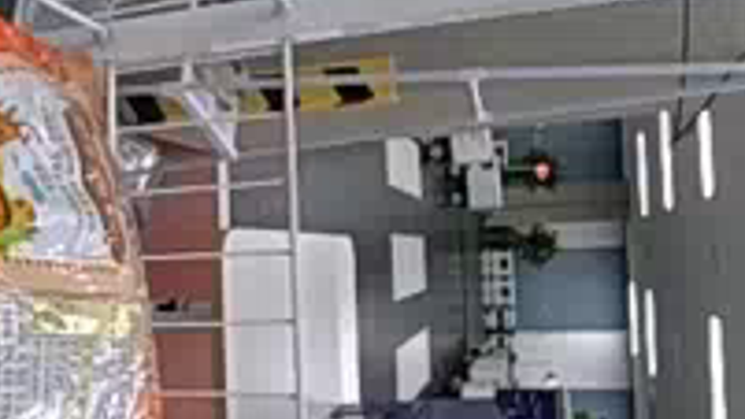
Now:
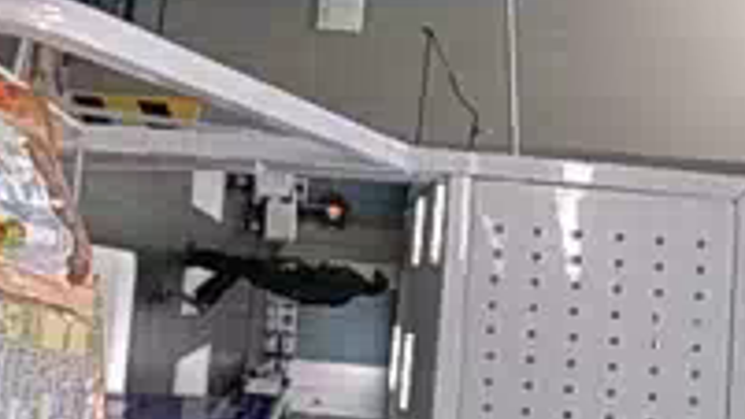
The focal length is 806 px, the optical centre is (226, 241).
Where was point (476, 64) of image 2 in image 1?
out of view
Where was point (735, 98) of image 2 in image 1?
out of view
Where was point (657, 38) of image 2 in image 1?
out of view
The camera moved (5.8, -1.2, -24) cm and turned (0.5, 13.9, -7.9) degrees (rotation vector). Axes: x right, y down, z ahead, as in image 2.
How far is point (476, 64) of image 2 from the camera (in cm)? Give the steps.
Same point in image 1: out of view, so can't triangulate
Depth by eye ≈ 213.2 cm
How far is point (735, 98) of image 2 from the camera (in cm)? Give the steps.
Same point in image 1: out of view, so can't triangulate
Depth by eye ≈ 205.0 cm
